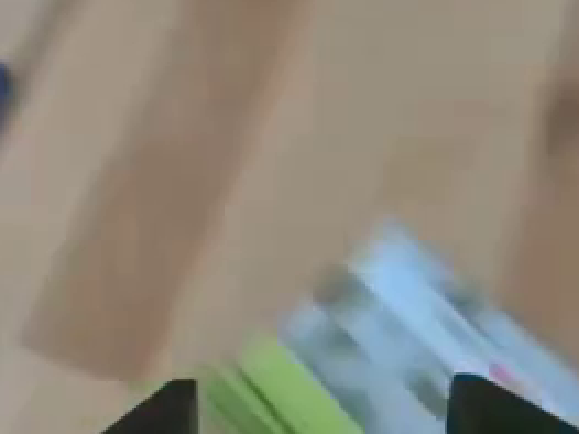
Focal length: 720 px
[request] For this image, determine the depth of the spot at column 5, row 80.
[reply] Approximately 283 millimeters
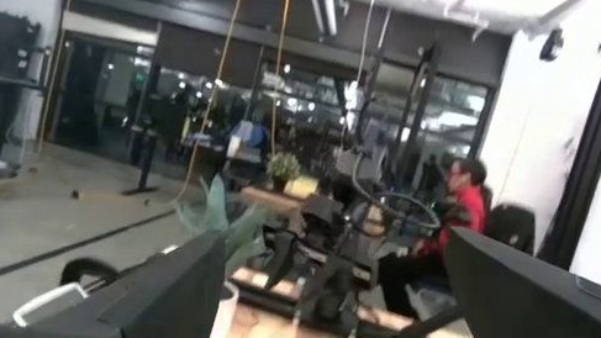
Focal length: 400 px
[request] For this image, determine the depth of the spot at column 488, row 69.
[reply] Approximately 4684 millimeters
